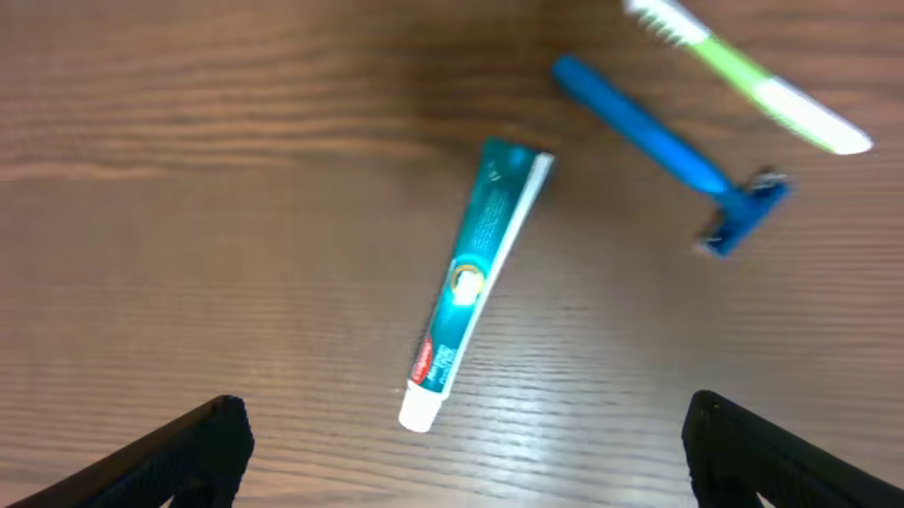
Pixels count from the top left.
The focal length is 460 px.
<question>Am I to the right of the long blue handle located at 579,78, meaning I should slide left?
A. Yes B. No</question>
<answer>B. No</answer>
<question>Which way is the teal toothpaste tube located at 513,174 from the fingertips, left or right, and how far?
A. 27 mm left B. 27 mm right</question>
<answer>B. 27 mm right</answer>
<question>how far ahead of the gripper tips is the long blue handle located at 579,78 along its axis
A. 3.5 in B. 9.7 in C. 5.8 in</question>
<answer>C. 5.8 in</answer>
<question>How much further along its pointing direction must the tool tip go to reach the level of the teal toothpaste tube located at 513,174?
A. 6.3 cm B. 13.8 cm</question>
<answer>B. 13.8 cm</answer>
